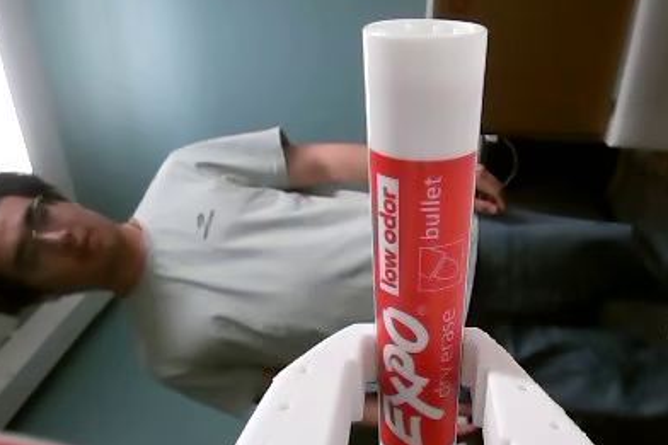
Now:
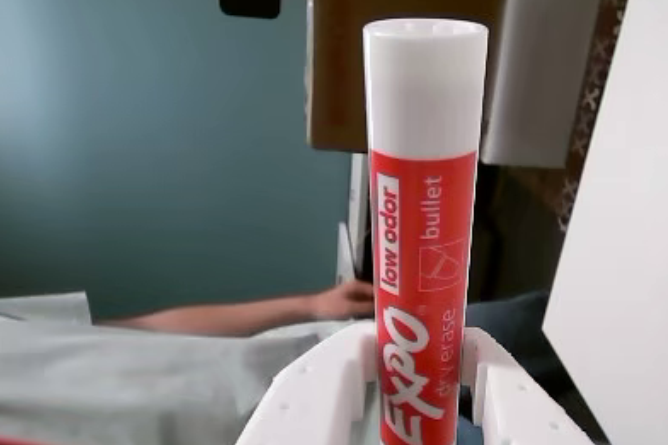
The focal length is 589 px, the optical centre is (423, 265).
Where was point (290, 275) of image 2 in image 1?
hidden
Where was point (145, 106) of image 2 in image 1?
[269, 81]
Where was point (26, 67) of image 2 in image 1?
[165, 43]
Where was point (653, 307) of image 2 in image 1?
out of view
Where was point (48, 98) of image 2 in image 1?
[184, 73]
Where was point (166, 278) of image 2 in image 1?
hidden
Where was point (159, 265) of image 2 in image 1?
hidden
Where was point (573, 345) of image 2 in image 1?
out of view
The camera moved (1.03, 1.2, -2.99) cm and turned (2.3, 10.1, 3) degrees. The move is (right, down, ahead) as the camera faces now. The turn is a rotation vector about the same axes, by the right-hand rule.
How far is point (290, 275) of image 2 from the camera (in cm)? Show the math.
In image 1: hidden, so can't triangulate
Depth: about 349.8 cm
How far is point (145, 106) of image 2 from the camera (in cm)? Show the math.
In image 1: (269, 81)
Lens distortion: small
With the camera's turn undone = (269, 81) rotated by (-2.3, -10.1, -3) degrees = (144, 107)
Shift in x = 144 - 145 = -1 px, too small to triangulate
Depth: about 287.6 cm
